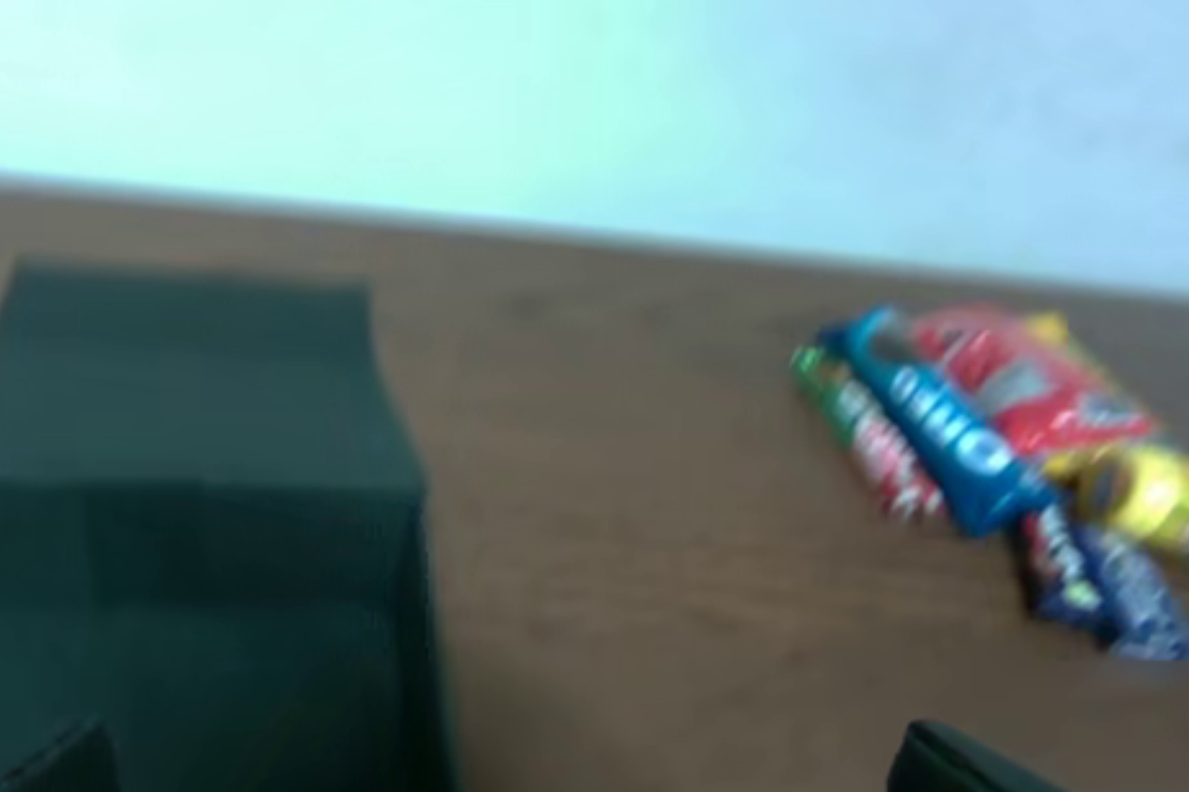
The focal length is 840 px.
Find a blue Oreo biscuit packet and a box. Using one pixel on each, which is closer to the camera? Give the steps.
Blue Oreo biscuit packet: at (991, 481), depth ~ 46.6 cm
Box: at (109, 540), depth ~ 30.3 cm
Compare the depths: 30.3 < 46.6
Closer: box
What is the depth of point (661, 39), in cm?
55.7
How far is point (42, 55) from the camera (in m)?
0.507
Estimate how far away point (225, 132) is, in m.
0.554
